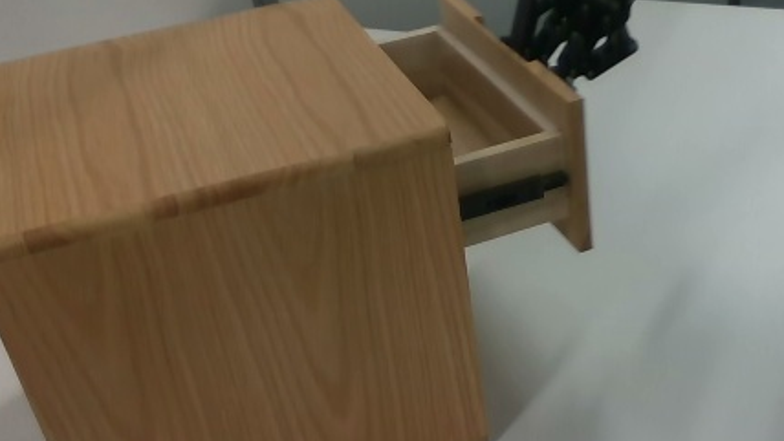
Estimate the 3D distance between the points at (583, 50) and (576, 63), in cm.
1.5
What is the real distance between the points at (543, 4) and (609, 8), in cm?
6.7
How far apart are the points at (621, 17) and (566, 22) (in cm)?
5.7
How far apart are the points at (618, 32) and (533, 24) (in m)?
0.092
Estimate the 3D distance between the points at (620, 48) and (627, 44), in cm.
0.8
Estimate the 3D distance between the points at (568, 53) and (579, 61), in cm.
2.0
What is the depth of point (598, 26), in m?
1.018
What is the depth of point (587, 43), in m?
1.025
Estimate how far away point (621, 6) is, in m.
1.024
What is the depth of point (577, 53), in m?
1.033
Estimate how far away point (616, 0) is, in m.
1.019
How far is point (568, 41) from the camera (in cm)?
101.6
